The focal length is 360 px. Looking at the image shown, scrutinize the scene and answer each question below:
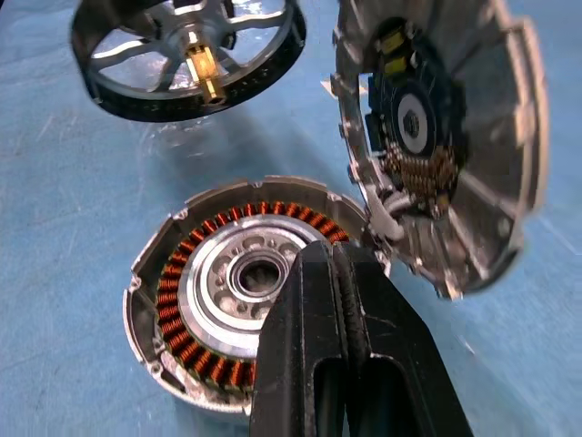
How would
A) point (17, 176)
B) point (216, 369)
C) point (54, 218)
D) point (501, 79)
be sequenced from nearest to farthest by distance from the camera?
1. point (501, 79)
2. point (216, 369)
3. point (54, 218)
4. point (17, 176)

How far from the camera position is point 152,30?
13.3cm

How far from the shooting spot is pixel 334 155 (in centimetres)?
21.7

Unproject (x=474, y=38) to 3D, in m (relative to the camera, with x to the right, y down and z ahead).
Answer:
(0.033, -0.032, 0.063)

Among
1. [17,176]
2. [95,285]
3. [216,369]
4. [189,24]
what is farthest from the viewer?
[17,176]

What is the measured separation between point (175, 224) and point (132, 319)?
42mm

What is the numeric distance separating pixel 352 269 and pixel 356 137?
0.066 metres

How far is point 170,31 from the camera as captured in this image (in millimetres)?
134

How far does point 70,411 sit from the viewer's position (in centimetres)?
13.4

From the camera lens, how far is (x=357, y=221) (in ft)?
0.467

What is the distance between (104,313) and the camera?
0.160 m

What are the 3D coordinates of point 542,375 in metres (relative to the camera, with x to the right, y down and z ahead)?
(0.093, 0.056, 0.130)

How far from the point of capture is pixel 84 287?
0.169 meters

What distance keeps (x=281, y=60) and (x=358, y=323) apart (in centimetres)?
11.2

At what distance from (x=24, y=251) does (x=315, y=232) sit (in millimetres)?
156

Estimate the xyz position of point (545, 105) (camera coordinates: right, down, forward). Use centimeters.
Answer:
(4.1, -1.9, 5.7)

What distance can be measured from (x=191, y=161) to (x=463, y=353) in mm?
177

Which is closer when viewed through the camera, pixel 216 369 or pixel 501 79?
pixel 501 79

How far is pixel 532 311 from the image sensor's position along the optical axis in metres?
0.145

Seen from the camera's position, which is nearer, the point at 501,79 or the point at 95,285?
the point at 501,79

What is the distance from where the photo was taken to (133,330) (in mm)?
116

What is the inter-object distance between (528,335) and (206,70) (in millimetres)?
161

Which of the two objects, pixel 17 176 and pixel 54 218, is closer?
pixel 54 218
